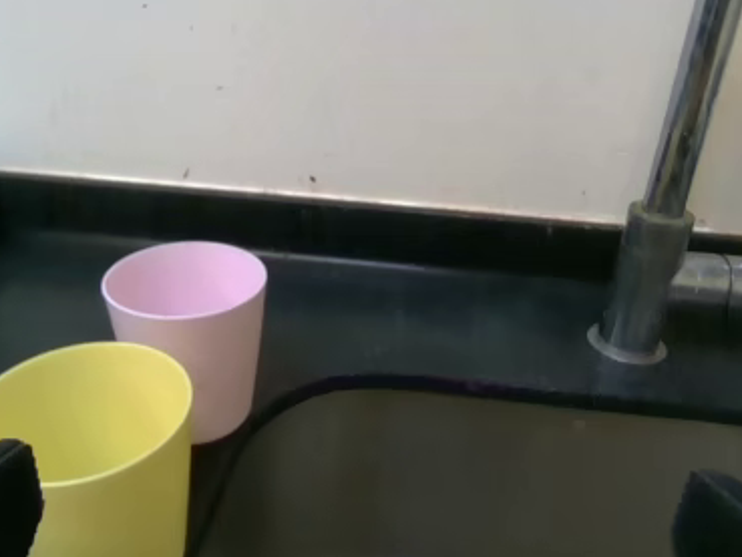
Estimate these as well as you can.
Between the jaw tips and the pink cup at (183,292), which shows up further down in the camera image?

The jaw tips

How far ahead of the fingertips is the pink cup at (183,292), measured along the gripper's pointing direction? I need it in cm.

Around 21.5 cm

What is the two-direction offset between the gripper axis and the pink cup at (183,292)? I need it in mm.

92 mm left and 96 mm down

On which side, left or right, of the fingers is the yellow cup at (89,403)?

Left

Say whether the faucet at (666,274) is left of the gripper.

No

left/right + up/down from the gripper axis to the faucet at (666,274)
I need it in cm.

17.4 cm right and 11.1 cm down

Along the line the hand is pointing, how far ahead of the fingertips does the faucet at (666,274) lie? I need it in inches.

Around 10.4 in

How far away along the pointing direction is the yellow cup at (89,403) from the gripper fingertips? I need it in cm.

Around 13.1 cm

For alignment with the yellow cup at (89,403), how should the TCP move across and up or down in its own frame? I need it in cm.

10.9 cm left and 9.7 cm down

